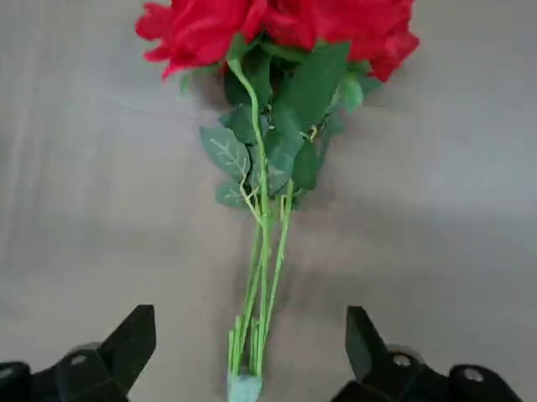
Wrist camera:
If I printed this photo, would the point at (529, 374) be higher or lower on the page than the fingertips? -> lower
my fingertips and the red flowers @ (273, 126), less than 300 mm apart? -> yes
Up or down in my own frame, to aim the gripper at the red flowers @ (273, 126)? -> up
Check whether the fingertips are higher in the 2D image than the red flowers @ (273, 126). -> no
